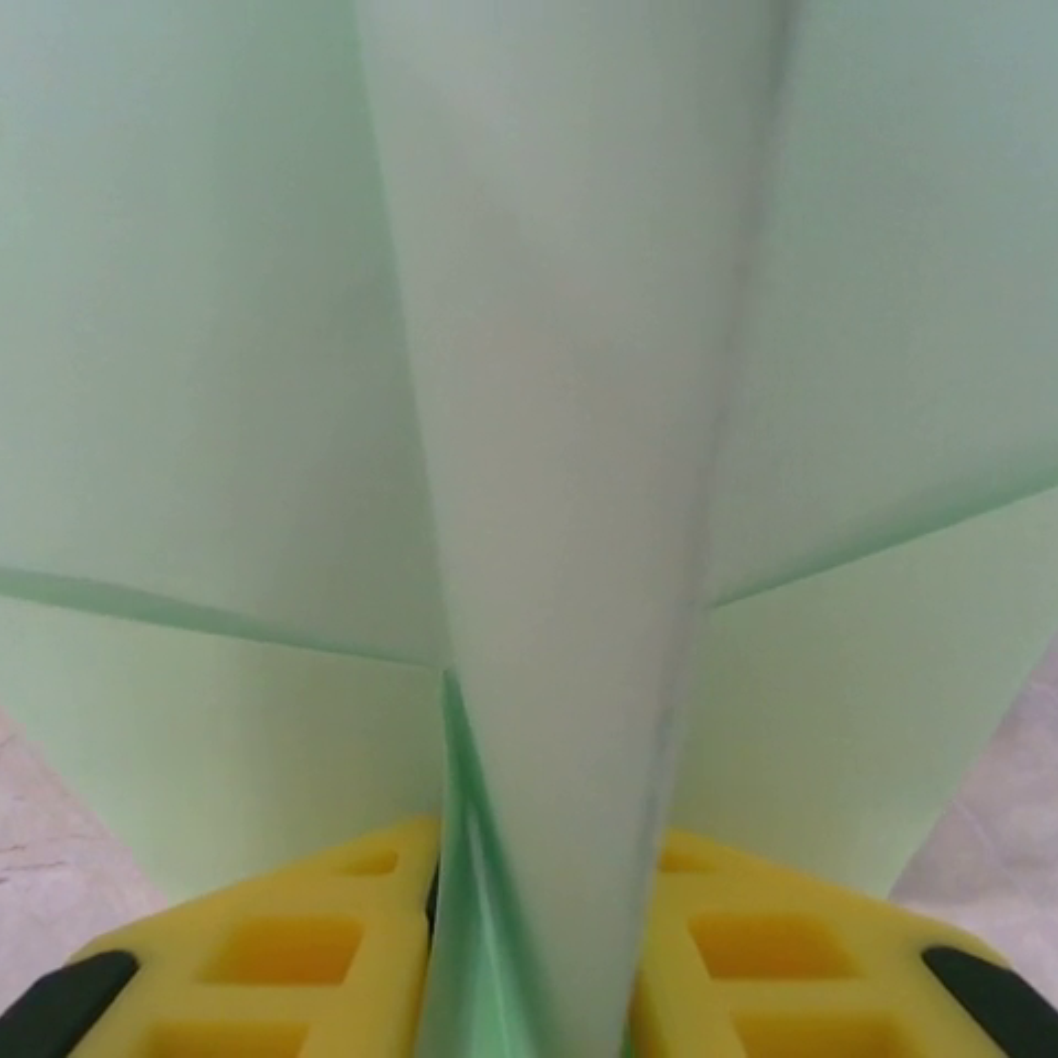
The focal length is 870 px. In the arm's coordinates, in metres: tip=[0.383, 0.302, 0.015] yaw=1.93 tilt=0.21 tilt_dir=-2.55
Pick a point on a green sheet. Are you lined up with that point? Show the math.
Green sheet: at (170, 490)
Where the gripper would land: (523, 858)
Gap right in the picture ≈ -0.034 m
Gap up in the picture ≈ 0.041 m
Picture right, in the arm's axes = (cos(yaw), sin(yaw)) = (cos(1.93), sin(1.93)) = (-0.352, 0.936)
Picture up, in the arm's axes = (-sin(yaw), cos(yaw)) = (-0.936, -0.352)
Move = gap right · picture right + gap up · picture up = -0.034 · (-0.352, 0.936) + 0.041 · (-0.936, -0.352) = (-0.026, -0.046) m
Goal = tip + move = (0.383, 0.302) + (-0.026, -0.046) = (0.357, 0.256) m
Distance to move = √((-0.026)² + (-0.046)²) = 0.053 m
Lined up (within 0.02 m)? 0.053 ≥ 0.02, so no
